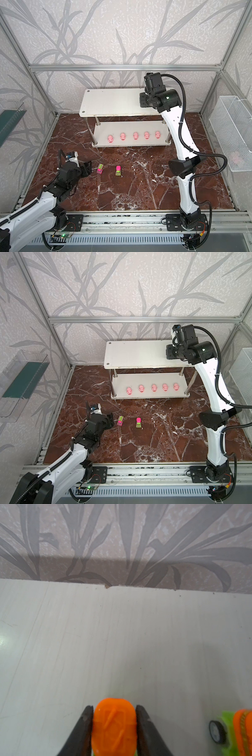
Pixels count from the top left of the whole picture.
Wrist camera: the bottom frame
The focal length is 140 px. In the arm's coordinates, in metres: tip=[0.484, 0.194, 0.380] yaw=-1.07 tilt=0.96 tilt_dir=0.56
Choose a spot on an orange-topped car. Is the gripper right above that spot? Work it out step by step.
Orange-topped car: at (113, 726)
Spot straight below the gripper: (110, 712)
Gap right in the image ≈ 0.003 m
Gap up in the image ≈ -0.006 m
Image right, in the arm's axes = (cos(yaw), sin(yaw)) = (cos(-1.07), sin(-1.07)) = (0.480, -0.877)
Image up, in the arm's axes = (-sin(yaw), cos(yaw)) = (0.877, 0.480)
Move = gap right × image right + gap up × image up = 0.003 × (0.480, -0.877) + (-0.006) × (0.877, 0.480) = (-0.004, -0.006) m
New position = tip + move = (0.484, 0.194) + (-0.004, -0.006) = (0.480, 0.188) m
Distance to move = √((-0.004)² + (-0.006)²) = 0.007 m
Lined up (within 0.02 m)? 0.007 < 0.02, so yes
